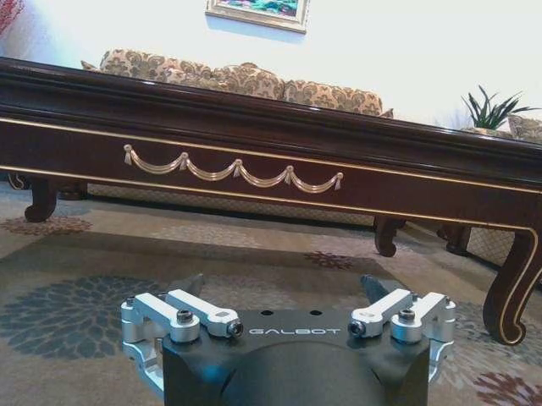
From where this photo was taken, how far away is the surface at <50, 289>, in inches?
Somewhere near 32.8in.
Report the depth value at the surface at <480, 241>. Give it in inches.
It's roughly 63.5in from the lens.
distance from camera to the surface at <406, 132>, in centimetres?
Depth: 69.3cm.
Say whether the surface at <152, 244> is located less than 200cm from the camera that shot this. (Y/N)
Y
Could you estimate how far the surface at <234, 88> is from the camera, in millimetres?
Its depth is about 2346mm.
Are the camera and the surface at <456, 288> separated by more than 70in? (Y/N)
N
